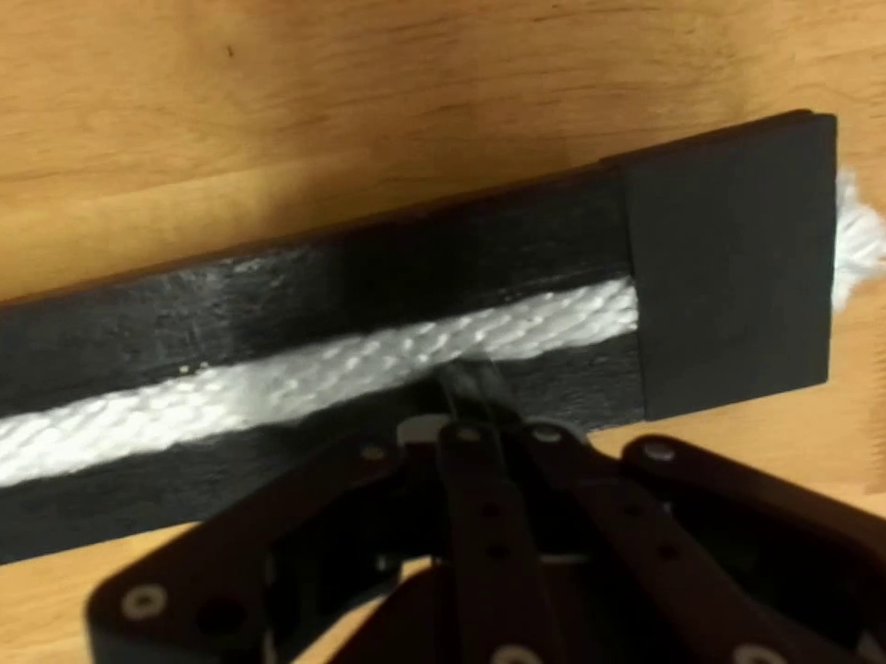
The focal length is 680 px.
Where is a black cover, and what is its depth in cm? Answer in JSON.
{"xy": [733, 268], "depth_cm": 16.6}
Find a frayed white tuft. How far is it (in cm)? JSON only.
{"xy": [861, 241], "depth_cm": 17.0}
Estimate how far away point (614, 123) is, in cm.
20.4
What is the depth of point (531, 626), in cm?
7.3
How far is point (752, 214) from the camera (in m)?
0.162
